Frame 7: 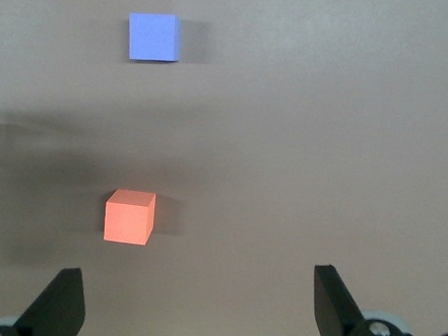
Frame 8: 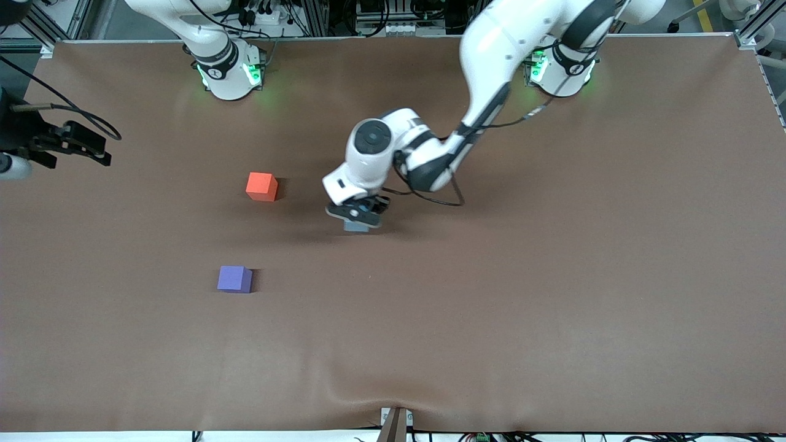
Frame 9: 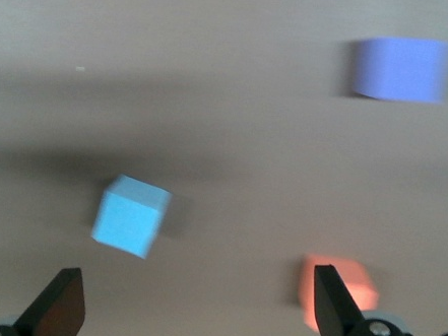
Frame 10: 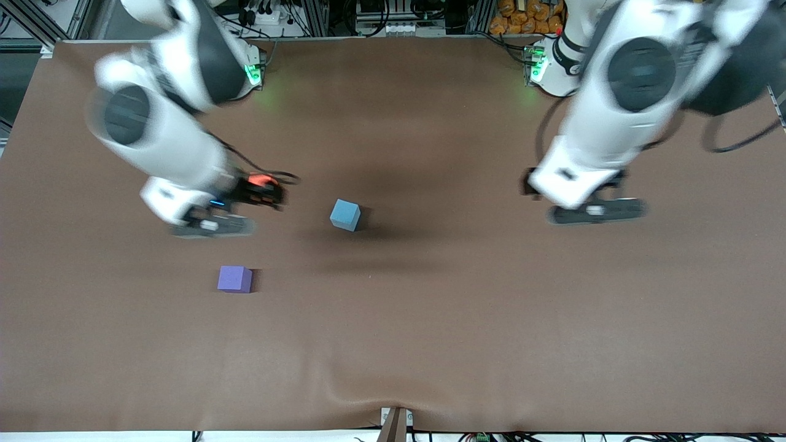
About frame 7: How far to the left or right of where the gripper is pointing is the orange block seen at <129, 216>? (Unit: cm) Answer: About 12.2 cm left.
